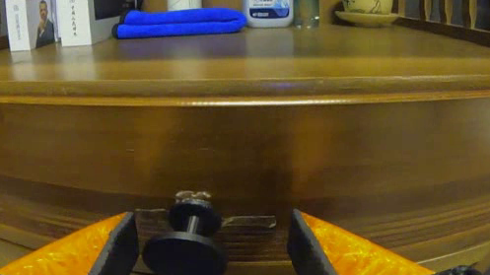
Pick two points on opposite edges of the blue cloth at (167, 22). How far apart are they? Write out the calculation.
Real span ≈ 13.4 cm
Edges: (116, 25), (245, 20)
Span in the image = √((245 - 116)² + (25 - 20)²) = 129 px
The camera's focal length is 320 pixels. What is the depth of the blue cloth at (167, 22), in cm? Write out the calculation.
Distance from the camera = focal length · real span / span in the image = 320 · 13.4 / 129 = 33.2 cm
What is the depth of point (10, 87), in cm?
15.8
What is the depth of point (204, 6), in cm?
46.9
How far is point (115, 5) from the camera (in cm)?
35.1
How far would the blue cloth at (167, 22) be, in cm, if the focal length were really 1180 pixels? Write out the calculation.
Distance from the camera = focal length · real span / span in the image = 1180 · 13.4 / 129 = 122.6 cm
